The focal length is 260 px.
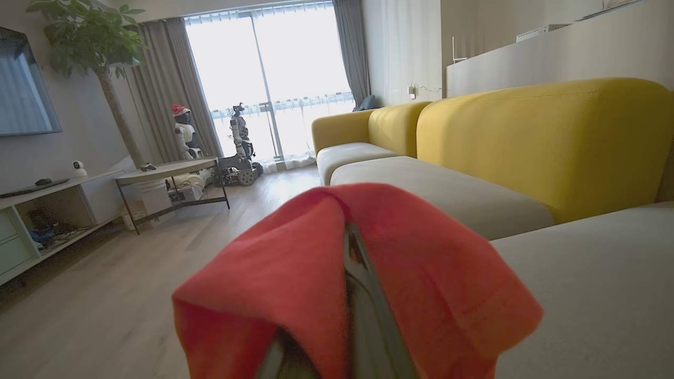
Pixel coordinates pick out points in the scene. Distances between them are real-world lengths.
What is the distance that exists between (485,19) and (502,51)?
26.75 inches

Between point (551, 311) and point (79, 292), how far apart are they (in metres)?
1.938

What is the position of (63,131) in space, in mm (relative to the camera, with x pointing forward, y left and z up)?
(2086, 2248, 474)

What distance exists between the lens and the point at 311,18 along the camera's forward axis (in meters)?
3.657

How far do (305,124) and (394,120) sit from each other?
2.168 metres

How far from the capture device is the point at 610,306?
341mm

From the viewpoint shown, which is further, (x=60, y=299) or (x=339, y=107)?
(x=339, y=107)

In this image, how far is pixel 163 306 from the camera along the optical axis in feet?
3.671

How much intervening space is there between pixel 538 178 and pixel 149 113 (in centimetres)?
404.9

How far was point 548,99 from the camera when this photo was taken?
783 mm

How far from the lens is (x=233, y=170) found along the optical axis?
3300mm

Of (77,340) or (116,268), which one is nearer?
(77,340)

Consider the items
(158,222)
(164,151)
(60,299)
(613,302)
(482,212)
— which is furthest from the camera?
(164,151)

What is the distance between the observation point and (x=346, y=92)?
3.935 metres

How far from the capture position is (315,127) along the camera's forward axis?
2.971m

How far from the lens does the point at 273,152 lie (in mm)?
3933

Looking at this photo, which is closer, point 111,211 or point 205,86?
point 111,211

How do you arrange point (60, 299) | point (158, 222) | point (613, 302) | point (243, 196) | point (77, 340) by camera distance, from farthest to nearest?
point (243, 196) > point (158, 222) > point (60, 299) > point (77, 340) > point (613, 302)

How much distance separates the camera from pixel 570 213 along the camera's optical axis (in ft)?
2.359

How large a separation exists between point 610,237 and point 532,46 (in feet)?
3.396

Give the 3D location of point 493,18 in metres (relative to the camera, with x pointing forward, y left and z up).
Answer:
(1.717, -1.057, 1.138)

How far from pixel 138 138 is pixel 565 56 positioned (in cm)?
356.8

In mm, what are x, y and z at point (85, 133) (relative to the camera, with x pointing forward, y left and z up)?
(2301, 2257, 494)
